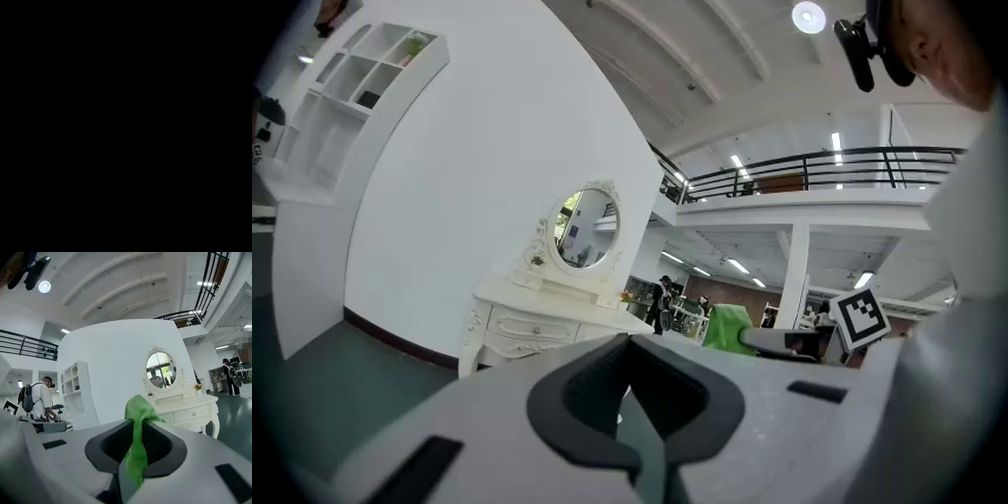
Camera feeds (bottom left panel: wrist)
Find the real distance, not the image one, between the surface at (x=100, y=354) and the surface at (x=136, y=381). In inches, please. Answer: ~38.8 inches
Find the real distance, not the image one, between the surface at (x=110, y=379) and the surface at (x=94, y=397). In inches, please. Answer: ~22.6 inches
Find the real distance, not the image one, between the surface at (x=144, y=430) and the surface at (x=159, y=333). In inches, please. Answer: ~55.9 inches
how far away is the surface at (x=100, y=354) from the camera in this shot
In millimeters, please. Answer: ~1631 millimeters
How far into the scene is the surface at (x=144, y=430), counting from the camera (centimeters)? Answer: ~9.1 centimeters
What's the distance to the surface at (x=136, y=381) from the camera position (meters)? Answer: ~1.251 meters
